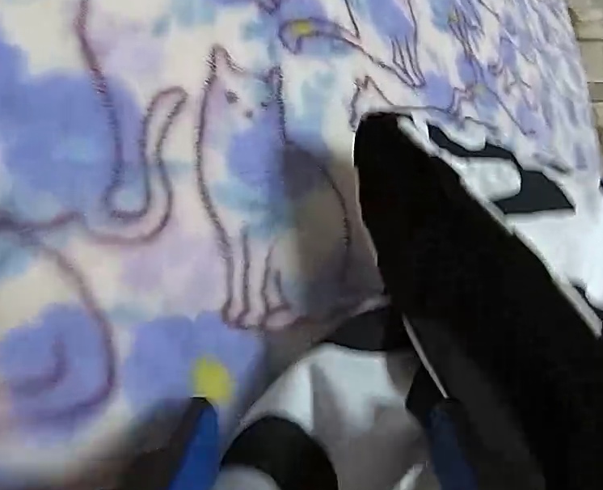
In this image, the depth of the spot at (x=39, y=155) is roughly 10.6 centimeters.
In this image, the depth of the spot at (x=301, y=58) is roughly 18.1 centimeters.
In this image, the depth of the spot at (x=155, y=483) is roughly 7.9 centimeters.
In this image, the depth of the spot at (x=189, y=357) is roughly 13.0 centimeters.
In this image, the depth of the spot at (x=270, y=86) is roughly 16.6 centimeters.
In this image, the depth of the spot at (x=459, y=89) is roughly 28.7 centimeters.
